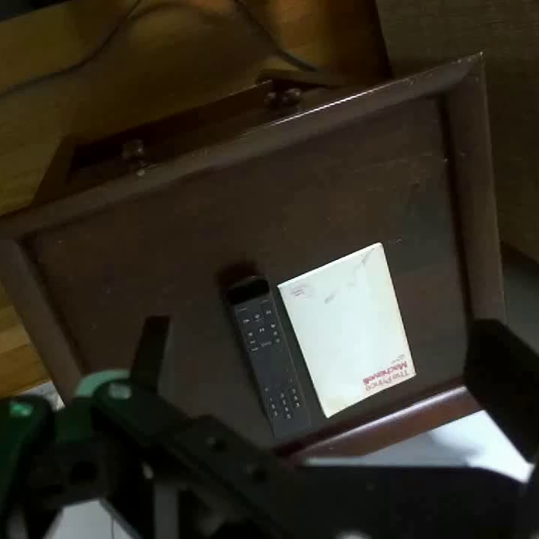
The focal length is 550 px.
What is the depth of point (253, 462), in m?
0.088
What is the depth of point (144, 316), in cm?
58.7
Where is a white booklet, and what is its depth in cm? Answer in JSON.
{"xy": [341, 305], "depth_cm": 61.9}
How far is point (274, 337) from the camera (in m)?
0.577
